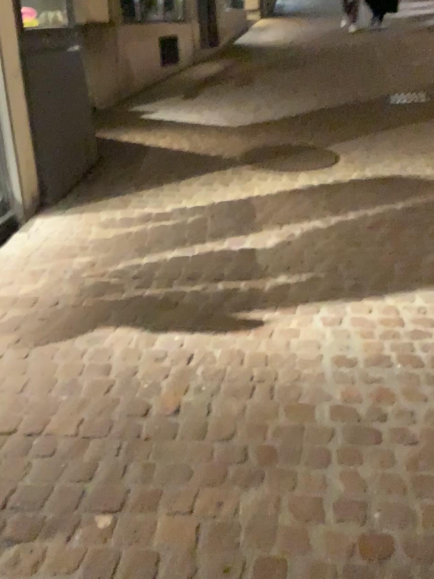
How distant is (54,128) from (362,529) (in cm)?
333

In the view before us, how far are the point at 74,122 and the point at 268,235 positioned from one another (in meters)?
1.69

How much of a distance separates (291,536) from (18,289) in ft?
6.19

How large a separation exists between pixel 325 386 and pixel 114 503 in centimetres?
84

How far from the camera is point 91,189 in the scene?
14.8 ft

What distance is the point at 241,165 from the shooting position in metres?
4.87

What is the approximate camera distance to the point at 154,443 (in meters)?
2.17

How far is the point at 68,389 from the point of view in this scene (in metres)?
2.46

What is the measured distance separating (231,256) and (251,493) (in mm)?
1710

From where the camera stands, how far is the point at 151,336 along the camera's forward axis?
2.77 m

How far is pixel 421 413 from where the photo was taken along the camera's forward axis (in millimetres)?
2250

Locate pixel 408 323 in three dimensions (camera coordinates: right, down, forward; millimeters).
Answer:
(760, 132, 2795)

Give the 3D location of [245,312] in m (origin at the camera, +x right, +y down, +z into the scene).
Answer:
(0.12, 0.10, 2.93)

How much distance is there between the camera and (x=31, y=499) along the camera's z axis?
197 cm

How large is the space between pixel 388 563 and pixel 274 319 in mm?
1310

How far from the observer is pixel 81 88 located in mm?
4751

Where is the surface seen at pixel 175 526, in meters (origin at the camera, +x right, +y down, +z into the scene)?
(-0.11, 0.62, 1.84)

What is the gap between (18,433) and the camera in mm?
2254
